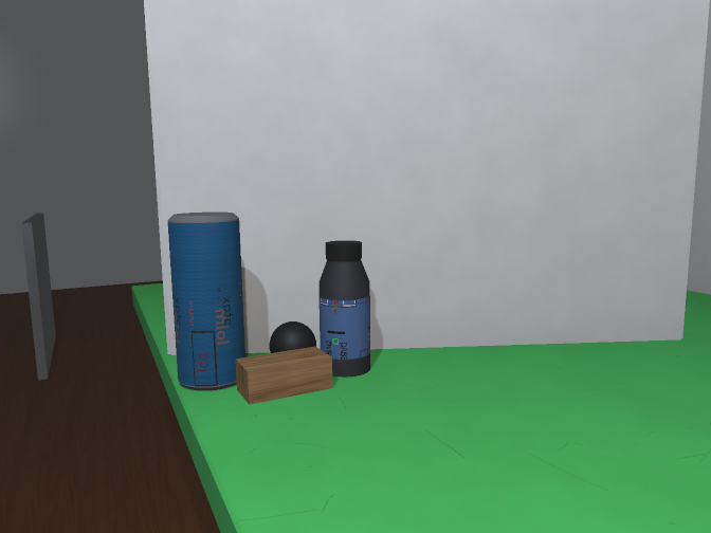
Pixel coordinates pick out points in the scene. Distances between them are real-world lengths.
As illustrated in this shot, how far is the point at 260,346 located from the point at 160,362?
4.01 inches

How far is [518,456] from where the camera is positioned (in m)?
0.326

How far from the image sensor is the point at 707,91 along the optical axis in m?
0.734

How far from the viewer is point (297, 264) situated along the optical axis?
0.517 m

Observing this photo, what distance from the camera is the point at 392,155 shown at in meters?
0.506

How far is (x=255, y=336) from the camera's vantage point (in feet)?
1.724

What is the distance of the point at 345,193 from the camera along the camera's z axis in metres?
0.509

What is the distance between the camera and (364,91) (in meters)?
0.496

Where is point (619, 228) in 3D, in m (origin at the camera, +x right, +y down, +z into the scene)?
(0.248, -0.035, 0.528)

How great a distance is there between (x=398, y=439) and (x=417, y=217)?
0.227m

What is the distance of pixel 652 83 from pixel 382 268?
0.971 ft

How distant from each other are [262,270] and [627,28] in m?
0.391

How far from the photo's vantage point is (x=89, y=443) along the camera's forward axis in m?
1.897

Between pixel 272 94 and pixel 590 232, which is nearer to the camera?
pixel 272 94

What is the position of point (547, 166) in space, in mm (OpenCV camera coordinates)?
(176, -91, 515)

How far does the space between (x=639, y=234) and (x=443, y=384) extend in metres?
0.250

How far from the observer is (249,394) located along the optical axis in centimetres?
40.6

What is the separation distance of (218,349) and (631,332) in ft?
1.274

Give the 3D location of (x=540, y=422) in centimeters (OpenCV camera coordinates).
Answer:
(12.1, 10.3, 37.0)
